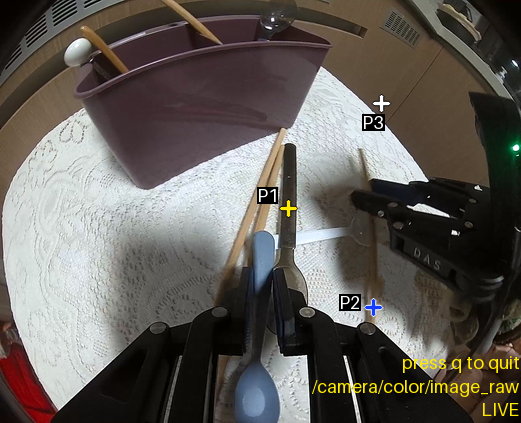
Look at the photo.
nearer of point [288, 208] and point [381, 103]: point [288, 208]
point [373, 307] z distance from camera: 14.5cm
